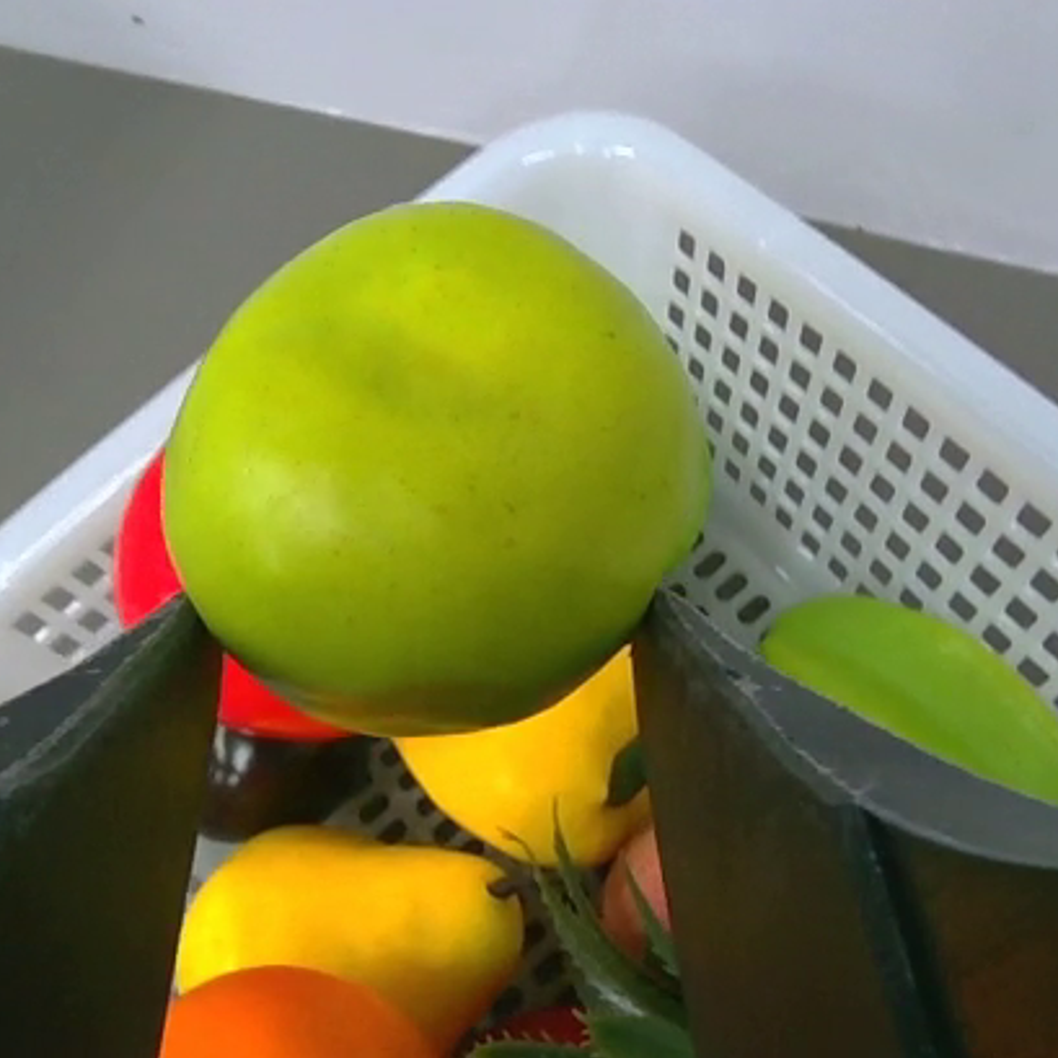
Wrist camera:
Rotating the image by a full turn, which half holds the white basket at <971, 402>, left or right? right
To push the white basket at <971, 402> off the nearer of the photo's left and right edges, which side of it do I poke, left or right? left
